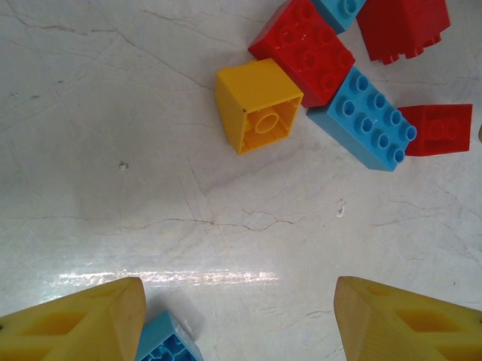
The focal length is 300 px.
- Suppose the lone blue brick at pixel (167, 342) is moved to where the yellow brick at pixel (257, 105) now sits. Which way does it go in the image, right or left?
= right
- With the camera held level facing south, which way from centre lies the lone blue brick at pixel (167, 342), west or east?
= east
